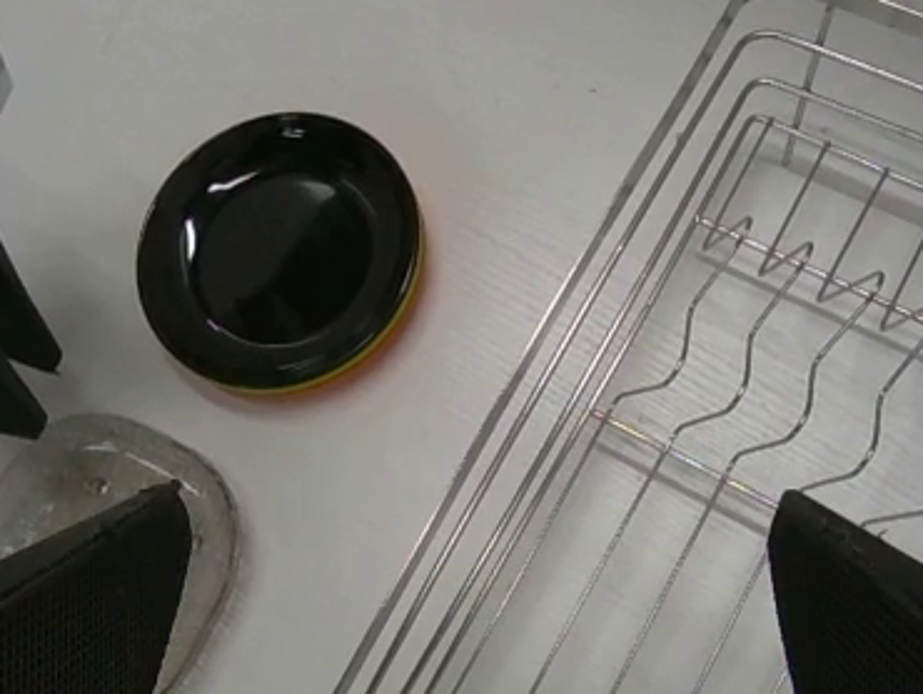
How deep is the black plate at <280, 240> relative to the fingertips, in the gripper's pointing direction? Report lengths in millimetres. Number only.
306

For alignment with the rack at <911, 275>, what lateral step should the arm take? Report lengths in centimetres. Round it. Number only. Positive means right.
+20

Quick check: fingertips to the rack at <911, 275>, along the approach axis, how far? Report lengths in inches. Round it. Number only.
10

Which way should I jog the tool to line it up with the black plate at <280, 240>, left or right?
left

